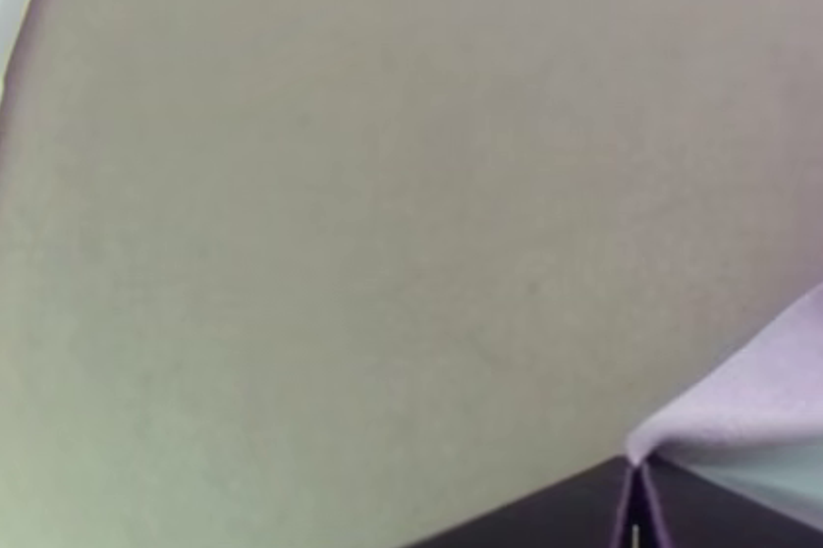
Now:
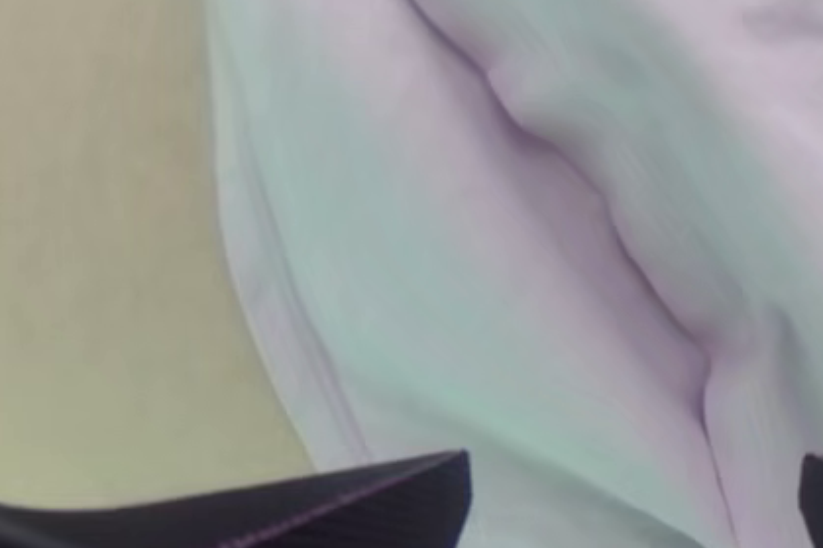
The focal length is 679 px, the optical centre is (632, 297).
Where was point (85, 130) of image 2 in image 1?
out of view
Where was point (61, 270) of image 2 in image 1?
[564, 120]
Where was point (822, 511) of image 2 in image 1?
on the gripper
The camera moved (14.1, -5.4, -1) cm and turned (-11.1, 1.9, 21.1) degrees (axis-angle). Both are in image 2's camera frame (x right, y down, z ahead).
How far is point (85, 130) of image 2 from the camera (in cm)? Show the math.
Match in image 1: out of view, so can't triangulate
Estimated depth: about 15.5 cm
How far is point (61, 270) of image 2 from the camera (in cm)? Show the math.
Match in image 1: (564, 120)
Lens distortion: too large to triangulate
Estimated depth: about 16.0 cm
